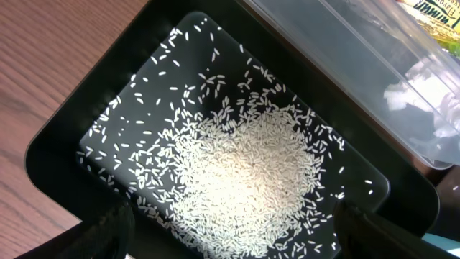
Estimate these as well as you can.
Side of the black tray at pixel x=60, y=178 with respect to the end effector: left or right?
left
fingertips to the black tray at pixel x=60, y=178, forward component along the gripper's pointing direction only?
about 8.2 centimetres
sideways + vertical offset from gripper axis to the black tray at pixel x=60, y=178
14.1 centimetres to the left; 4.7 centimetres down
